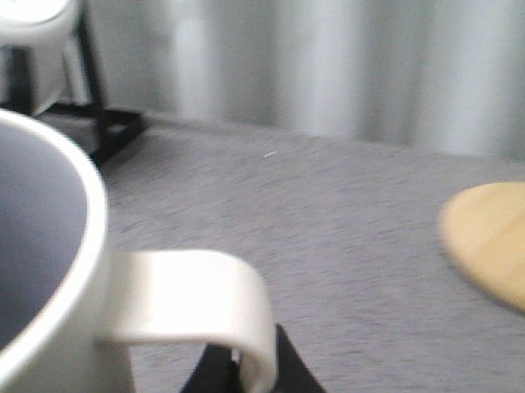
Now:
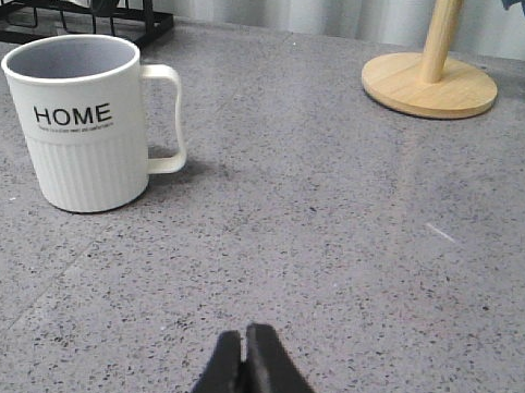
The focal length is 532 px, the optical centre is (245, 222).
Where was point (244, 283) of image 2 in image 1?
out of view
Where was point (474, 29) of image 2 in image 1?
out of view
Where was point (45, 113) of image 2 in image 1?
out of view
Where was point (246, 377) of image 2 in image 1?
on the gripper
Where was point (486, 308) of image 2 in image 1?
out of view
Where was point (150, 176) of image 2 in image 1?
out of view
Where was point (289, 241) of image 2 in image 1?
out of view
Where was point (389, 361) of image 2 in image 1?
out of view
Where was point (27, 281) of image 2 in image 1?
out of view
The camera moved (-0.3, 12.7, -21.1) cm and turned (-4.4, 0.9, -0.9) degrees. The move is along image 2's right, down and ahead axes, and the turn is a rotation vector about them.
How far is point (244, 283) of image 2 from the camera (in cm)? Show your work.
Same point in image 1: out of view, so can't triangulate
Depth ≈ 30.8 cm
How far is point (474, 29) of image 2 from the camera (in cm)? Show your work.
Same point in image 1: out of view, so can't triangulate
Depth ≈ 61.9 cm
